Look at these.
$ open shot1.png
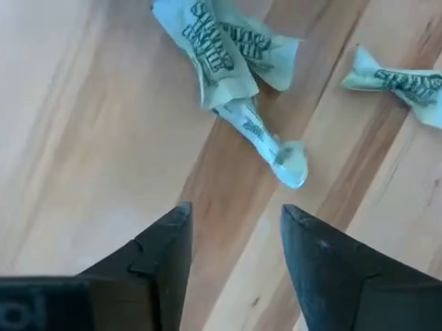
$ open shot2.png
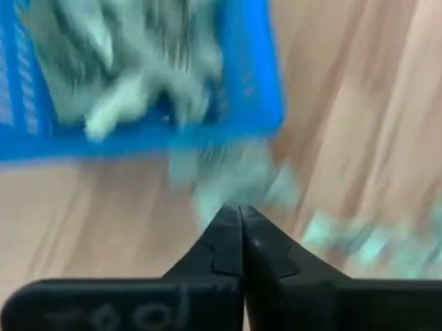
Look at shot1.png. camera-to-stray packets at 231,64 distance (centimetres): 13.9
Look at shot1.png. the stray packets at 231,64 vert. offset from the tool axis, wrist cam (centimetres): up: 5.3
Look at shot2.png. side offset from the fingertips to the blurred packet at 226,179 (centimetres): left: 0.3
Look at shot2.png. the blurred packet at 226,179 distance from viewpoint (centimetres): 17.8
